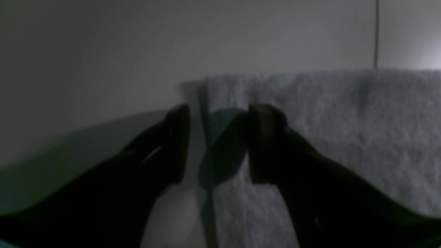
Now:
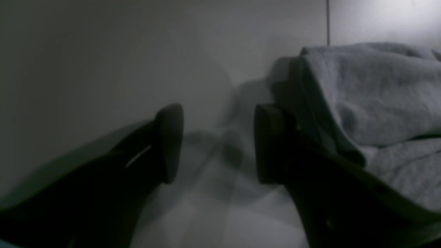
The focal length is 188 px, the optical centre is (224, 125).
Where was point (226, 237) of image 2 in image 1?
out of view
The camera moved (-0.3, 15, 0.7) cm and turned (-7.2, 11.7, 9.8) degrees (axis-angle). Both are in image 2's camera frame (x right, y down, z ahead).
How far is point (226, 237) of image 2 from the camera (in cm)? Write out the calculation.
Match in image 1: out of view, so can't triangulate
Depth by eye ≈ 13.4 cm
